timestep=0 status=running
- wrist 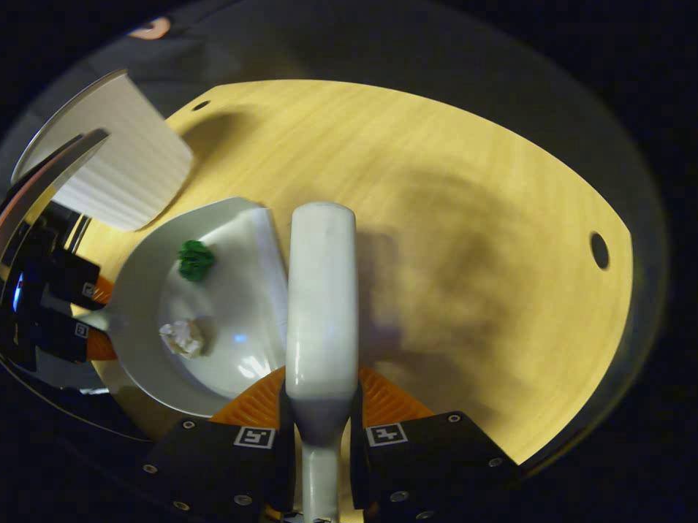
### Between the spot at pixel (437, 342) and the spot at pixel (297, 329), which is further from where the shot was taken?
The spot at pixel (437, 342)

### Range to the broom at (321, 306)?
~4.4 inches

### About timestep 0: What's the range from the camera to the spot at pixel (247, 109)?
~12.8 inches

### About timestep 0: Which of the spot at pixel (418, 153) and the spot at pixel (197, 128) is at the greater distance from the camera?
The spot at pixel (197, 128)

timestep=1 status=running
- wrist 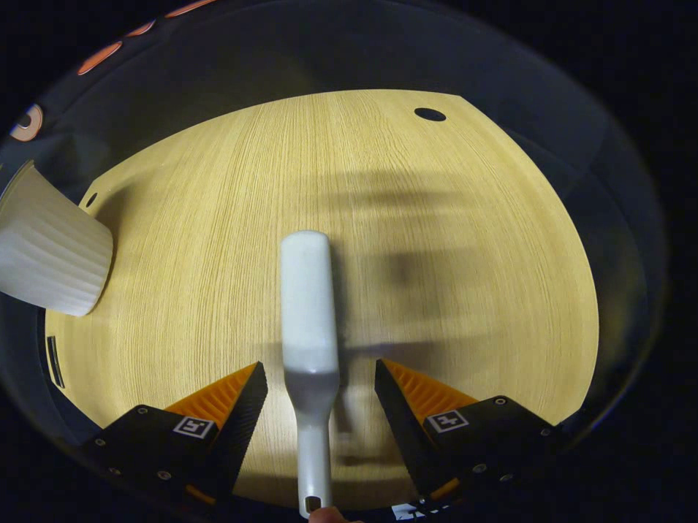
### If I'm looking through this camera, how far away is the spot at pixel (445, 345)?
~7.2 inches

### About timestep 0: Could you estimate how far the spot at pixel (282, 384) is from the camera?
~4.2 inches

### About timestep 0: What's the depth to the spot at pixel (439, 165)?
~9.6 inches

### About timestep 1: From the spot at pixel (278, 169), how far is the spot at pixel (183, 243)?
~6.4 inches

